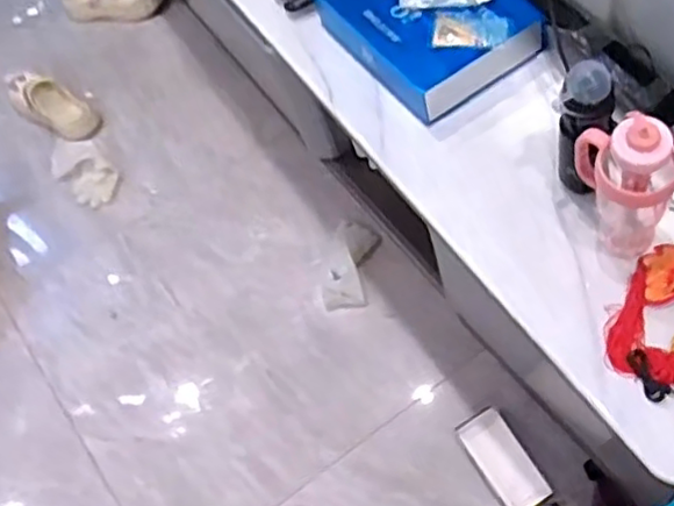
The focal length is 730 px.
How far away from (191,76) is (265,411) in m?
0.993

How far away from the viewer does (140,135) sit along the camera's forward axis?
6.949 ft

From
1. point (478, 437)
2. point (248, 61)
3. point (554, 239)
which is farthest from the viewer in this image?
point (248, 61)

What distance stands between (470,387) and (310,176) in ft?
2.101

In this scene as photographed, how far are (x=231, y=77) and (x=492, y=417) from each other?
1154mm

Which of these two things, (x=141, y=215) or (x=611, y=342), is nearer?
(x=611, y=342)

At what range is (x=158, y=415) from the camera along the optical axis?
5.525 feet

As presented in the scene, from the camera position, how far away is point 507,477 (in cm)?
141.9

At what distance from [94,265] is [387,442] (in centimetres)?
84.8

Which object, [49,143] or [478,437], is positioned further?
[49,143]

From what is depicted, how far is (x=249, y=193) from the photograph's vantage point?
1.927m

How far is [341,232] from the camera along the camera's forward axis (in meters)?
1.817

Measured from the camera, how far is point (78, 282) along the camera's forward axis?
6.332 feet

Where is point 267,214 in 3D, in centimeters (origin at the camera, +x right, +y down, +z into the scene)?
(-14.6, -8.8, 187.9)

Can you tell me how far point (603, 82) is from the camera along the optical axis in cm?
87.9

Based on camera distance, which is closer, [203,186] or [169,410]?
[169,410]

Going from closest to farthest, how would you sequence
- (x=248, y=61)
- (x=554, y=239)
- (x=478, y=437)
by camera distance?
(x=554, y=239) → (x=478, y=437) → (x=248, y=61)

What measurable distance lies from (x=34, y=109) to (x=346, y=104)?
119.5cm

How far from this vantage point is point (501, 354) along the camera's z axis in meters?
1.355

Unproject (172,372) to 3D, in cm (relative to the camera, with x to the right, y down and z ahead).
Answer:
(-33.7, 26.7, 174.4)

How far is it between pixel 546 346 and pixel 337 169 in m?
0.868

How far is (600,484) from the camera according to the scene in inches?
50.18

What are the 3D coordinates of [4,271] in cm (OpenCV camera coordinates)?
(-73.2, 5.3, 197.2)
